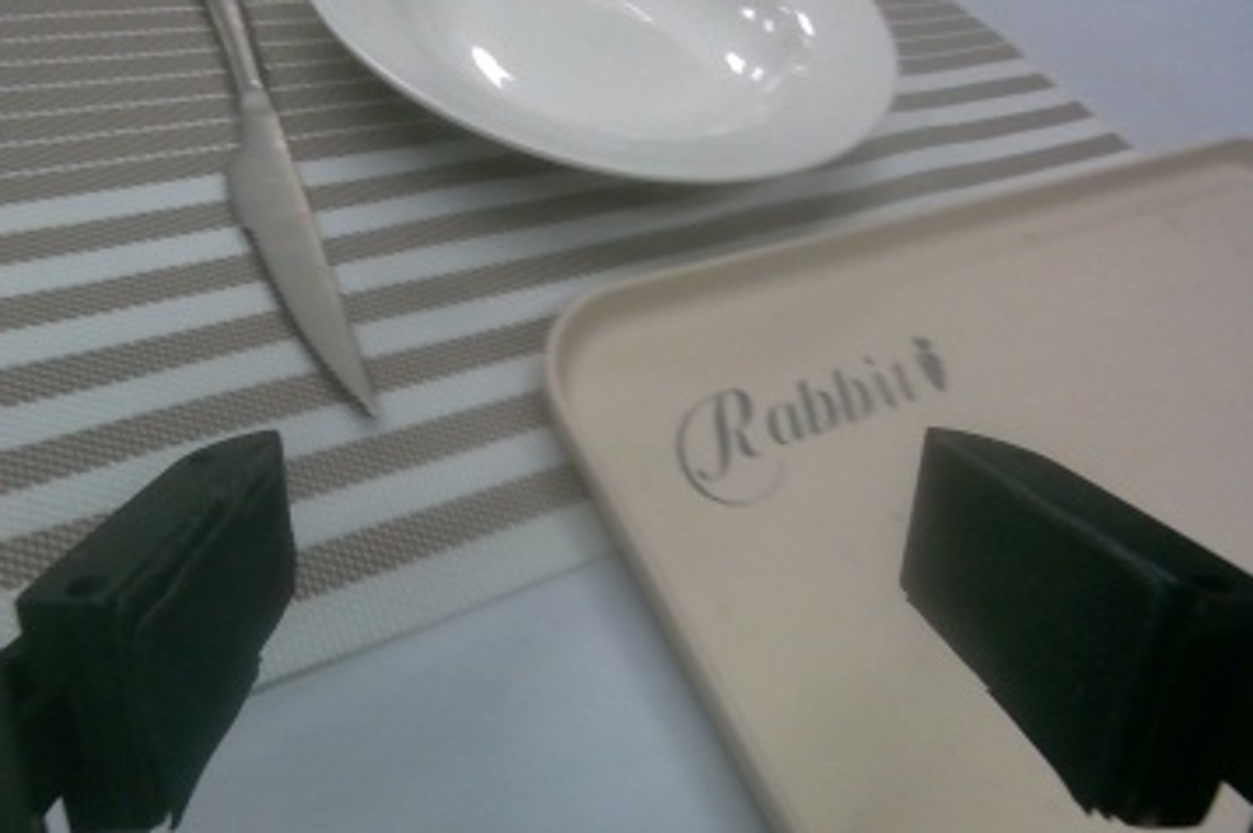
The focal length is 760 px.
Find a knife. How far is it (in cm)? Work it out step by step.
Location: (271, 201)
Opposite edges: (243, 224), (306, 202)
Apparent span = √((306 - 243)² + (224 - 202)²) = 67 px
Real span ≈ 1.9 cm
Distance from the camera = focal length × real span / apparent span = 760 × 1.9 / 67 = 21.6 cm
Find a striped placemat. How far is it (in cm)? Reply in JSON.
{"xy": [120, 351], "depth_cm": 18.8}
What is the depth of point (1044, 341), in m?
0.249
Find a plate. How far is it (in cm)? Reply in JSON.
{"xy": [698, 92], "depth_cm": 28.2}
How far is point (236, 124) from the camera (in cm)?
23.8
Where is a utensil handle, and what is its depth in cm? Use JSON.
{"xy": [250, 64], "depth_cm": 25.3}
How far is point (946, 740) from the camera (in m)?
0.171
